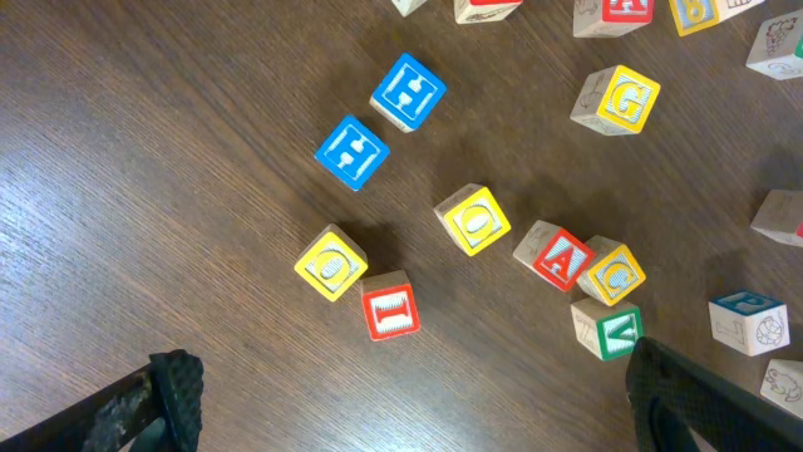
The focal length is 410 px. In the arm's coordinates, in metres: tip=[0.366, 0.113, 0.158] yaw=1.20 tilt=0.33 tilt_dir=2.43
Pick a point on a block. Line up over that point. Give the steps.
Block: at (333, 263)
Going straight down, the gripper lands at: (370, 242)
Gap right in the image ≈ -0.022 m
Gap up in the image ≈ -0.006 m
Image right, in the arm's axes = (cos(yaw), sin(yaw)) = (cos(1.20), sin(1.20)) = (0.362, 0.932)
Image up, in the arm's axes = (-sin(yaw), cos(yaw)) = (-0.932, 0.362)
Move = gap right × image right + gap up × image up = -0.022 × (0.362, 0.932) + (-0.006) × (-0.932, 0.362) = (-0.002, -0.023) m
New position = tip + move = (0.366, 0.113) + (-0.002, -0.023) = (0.364, 0.090) m
Distance to move = √((-0.002)² + (-0.023)²) = 0.023 m
Lined up already (within 0.02 m)? 0.023 ≥ 0.02, so no
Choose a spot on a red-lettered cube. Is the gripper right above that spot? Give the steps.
Red-lettered cube: at (550, 250)
Going straight down, the gripper lands at: (370, 242)
Gap right in the image ≈ 0.105 m
Gap up in the image ≈ -0.001 m
Image right, in the arm's axes = (cos(yaw), sin(yaw)) = (cos(1.20), sin(1.20)) = (0.362, 0.932)
Image up, in the arm's axes = (-sin(yaw), cos(yaw)) = (-0.932, 0.362)
Move = gap right × image right + gap up × image up = 0.105 × (0.362, 0.932) + (-0.001) × (-0.932, 0.362) = (0.039, 0.097) m
New position = tip + move = (0.366, 0.113) + (0.039, 0.097) = (0.405, 0.210) m
Distance to move = √(0.039² + 0.097²) = 0.105 m
Lined up (within 0.02 m)? 0.105 ≥ 0.02, so no
